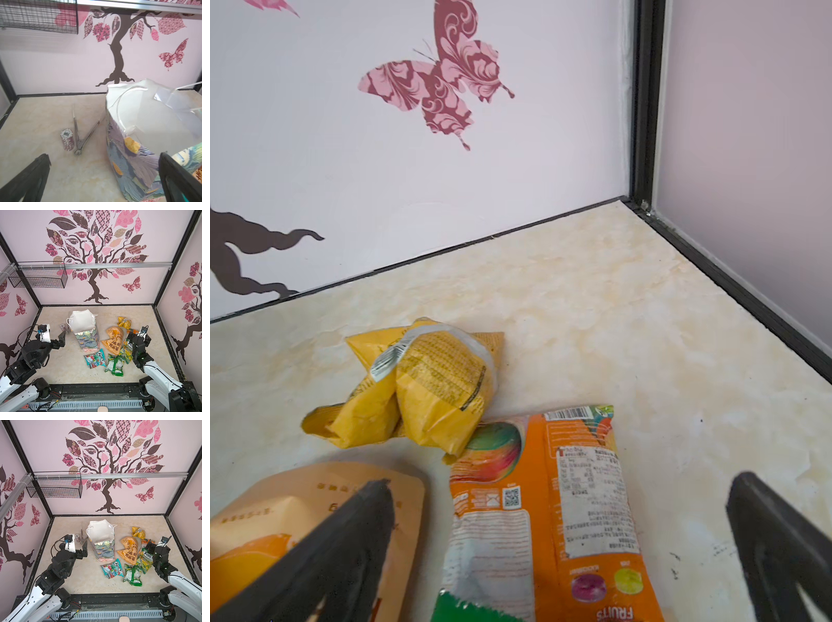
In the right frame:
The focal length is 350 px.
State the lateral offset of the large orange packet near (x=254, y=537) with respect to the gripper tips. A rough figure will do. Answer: The lateral shift required before the jaws line up with the large orange packet near (x=254, y=537) is 0.16 m to the left.
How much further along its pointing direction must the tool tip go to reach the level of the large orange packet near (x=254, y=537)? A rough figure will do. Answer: In the gripper's forward direction, the gap from the tips to the large orange packet near (x=254, y=537) measures 0.05 m.
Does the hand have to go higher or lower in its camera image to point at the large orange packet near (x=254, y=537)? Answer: To point right at the large orange packet near (x=254, y=537), the image-frame shift for the gripper is down.
